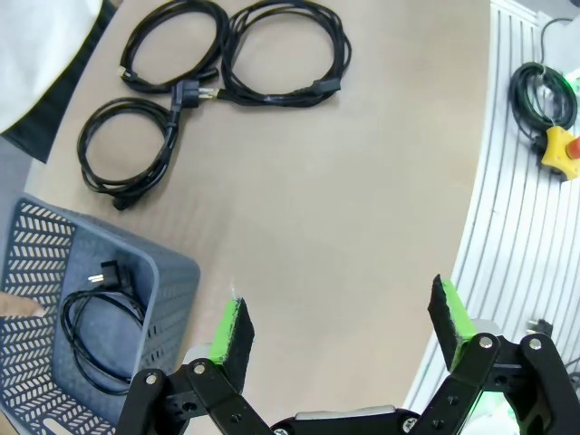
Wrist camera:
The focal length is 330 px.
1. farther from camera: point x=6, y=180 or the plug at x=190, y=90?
point x=6, y=180
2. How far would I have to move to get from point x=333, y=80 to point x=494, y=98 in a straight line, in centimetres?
35.5 centimetres
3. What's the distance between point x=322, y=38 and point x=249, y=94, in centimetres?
12.9 centimetres
